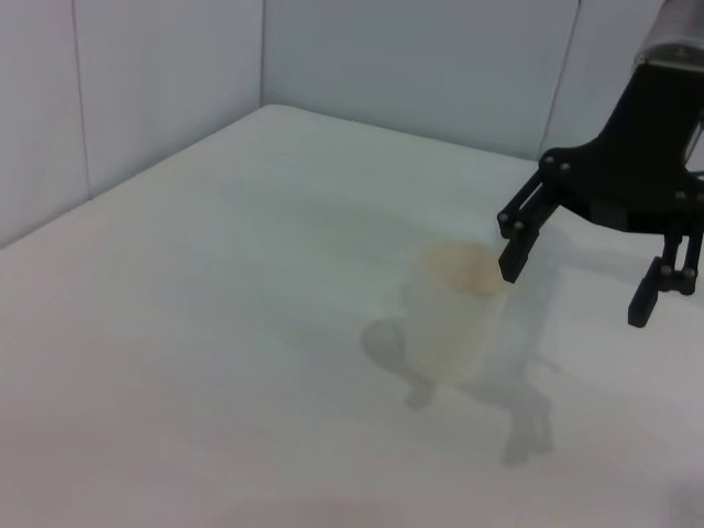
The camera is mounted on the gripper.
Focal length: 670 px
**Please tell me the depth of the pale cup at pixel column 451, row 309 as seen from the camera. (Unit: inches) Digits only.**
16.5

**Please tell me the depth of the point at column 252, row 254 as seen from the camera. (Unit: inches) Digits only.**
21.6

**Please tell me the depth of the point at column 276, row 176 as seen from the camera. (Unit: inches) Digits only.**
27.2

**Please tell me the depth of the point at column 83, row 365 as seen from the camera. (Unit: inches) Digits only.**
16.1

**Please tell me the depth of the point at column 240, row 450 as seen from the camera. (Unit: inches) Digits only.**
14.4

**Please tell me the depth of the point at column 681, row 383 as seen from the camera. (Unit: inches) Digits only.**
18.6

**please estimate depth for the point at column 297, row 469
(Unit: inches) Digits only.**
14.1

